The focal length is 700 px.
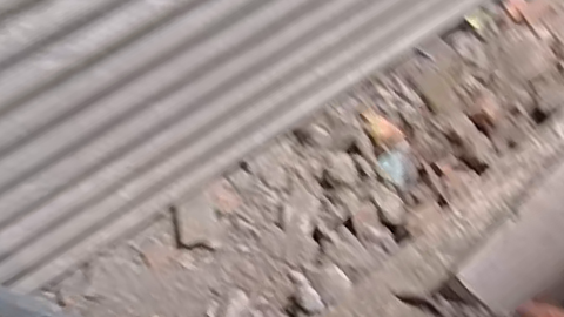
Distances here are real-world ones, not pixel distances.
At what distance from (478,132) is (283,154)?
46.3 centimetres

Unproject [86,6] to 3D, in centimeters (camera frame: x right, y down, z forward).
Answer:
(-29.0, -23.0, 110.7)

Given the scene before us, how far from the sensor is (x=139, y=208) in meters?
1.48

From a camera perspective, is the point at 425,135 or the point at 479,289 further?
the point at 425,135

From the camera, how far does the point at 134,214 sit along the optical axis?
1.48m

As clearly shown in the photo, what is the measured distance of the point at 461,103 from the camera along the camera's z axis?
1.64 meters

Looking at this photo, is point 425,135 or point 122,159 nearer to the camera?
point 122,159

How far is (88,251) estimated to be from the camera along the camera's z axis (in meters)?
1.46

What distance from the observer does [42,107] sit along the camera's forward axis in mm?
1176

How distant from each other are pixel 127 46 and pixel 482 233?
78.9cm

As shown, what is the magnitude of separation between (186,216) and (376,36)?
56.3 cm

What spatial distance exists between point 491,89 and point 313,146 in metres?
0.47

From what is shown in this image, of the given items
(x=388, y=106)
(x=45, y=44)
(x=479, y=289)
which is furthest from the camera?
(x=388, y=106)

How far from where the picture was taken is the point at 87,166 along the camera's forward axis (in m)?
1.32

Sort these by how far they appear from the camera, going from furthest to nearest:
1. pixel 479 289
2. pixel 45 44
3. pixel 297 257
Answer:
1. pixel 297 257
2. pixel 479 289
3. pixel 45 44

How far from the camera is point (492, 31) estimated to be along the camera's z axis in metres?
1.72

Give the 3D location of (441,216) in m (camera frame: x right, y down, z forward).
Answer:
(0.347, 0.127, 1.491)

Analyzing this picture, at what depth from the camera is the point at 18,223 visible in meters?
1.32

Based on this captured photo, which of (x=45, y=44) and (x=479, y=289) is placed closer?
(x=45, y=44)

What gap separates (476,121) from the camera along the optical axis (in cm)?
162.8

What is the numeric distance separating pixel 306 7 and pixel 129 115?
390mm

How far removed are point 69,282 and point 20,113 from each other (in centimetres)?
44.2

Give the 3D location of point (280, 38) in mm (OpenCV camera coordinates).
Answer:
(0, -233, 1366)
